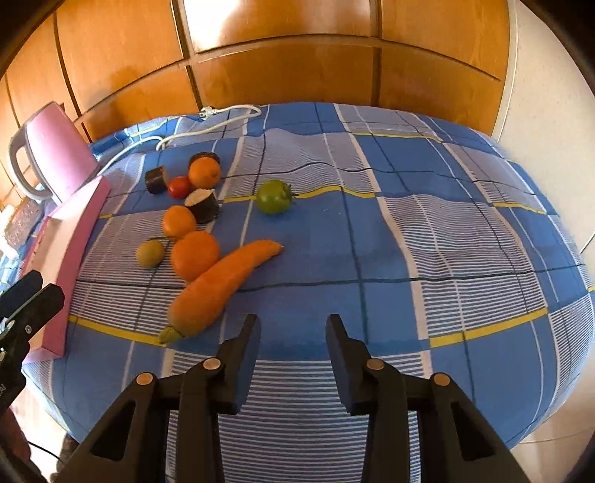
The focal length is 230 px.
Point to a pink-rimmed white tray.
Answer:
(74, 253)

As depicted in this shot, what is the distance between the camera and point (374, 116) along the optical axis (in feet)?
1.115

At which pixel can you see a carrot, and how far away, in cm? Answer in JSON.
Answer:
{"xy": [219, 282], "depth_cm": 14.3}

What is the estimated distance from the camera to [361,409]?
6.3 cm

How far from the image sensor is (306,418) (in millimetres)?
106

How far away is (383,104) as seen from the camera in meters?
0.388

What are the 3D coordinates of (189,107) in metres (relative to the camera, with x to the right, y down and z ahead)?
(-0.231, -0.340, 0.392)

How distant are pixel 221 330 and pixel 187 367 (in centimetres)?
3.6

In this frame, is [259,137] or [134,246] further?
[259,137]

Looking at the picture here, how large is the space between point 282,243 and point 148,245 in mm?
119

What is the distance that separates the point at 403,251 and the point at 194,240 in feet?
0.516

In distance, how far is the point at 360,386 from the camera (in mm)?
68

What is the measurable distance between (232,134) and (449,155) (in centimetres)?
34.3

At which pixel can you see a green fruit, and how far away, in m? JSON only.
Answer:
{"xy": [274, 201], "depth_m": 0.191}

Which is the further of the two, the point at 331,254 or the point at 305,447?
the point at 331,254

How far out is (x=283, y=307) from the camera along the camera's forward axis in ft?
0.484

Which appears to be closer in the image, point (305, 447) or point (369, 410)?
point (369, 410)

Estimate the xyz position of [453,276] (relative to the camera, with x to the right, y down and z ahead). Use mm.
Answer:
(125, 14, 146)

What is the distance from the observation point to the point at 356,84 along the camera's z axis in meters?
0.360

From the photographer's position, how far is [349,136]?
29.2 centimetres
